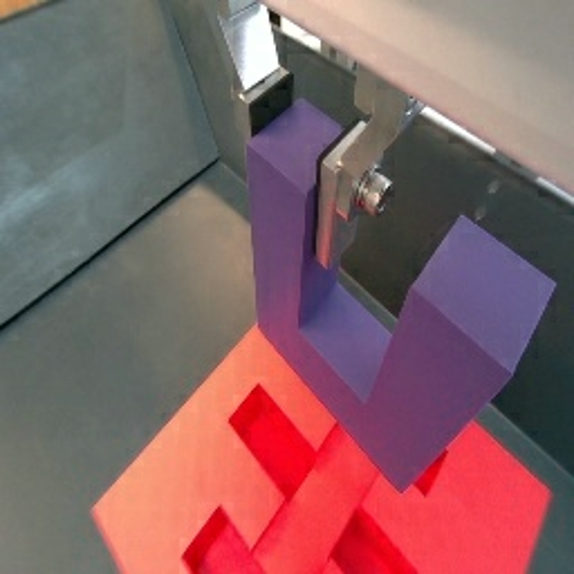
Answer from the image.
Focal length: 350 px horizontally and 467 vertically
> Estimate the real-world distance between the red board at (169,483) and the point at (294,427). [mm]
97
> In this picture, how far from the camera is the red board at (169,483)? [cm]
25.0
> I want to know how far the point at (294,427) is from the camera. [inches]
10.7
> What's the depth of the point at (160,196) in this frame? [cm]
45.5
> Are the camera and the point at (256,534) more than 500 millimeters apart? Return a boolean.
false
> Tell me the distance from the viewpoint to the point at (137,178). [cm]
44.1
